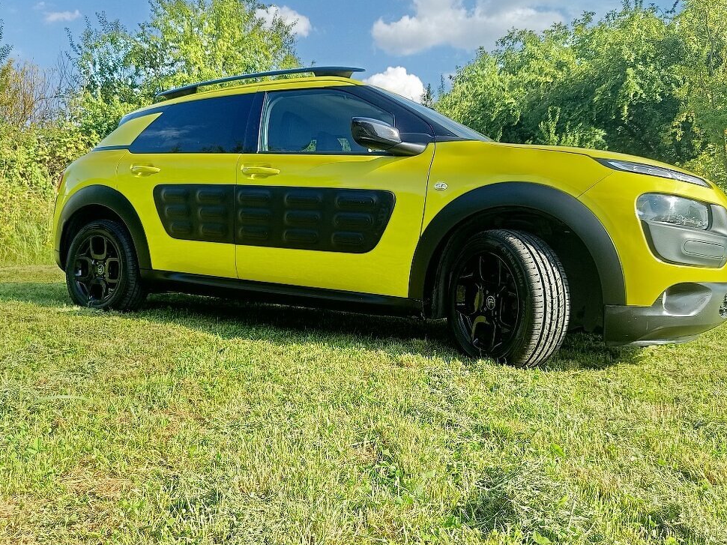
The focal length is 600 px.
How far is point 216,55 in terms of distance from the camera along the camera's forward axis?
1938cm

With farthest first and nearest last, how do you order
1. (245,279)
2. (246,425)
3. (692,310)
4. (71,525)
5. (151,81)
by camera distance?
(151,81)
(245,279)
(692,310)
(246,425)
(71,525)

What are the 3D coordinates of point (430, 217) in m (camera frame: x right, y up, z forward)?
(0.40, 0.33, 3.59)

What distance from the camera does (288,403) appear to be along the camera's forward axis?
258 centimetres

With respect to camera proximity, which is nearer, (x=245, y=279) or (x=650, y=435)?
(x=650, y=435)

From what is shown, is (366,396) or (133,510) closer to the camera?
(133,510)

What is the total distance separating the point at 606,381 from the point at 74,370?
277cm

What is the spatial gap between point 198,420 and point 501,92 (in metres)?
21.1

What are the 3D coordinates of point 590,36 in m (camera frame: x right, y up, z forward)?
(8.03, 8.35, 21.63)

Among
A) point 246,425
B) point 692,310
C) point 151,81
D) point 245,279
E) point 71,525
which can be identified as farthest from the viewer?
point 151,81

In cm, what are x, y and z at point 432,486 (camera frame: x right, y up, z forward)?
(21, -66, 182)

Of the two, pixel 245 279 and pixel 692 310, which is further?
pixel 245 279

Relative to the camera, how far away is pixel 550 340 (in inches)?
131

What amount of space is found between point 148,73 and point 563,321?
62.8 ft

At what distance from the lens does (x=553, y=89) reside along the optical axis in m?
19.0

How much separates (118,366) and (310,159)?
1.81 meters

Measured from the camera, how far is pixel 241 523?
61.5 inches

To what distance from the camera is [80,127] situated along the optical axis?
55.3 ft

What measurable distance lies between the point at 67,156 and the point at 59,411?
13346 mm

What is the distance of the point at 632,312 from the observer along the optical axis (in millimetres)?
3195

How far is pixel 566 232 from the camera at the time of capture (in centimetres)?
356

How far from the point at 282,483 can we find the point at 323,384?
1.05 meters

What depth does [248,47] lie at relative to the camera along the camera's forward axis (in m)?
22.6
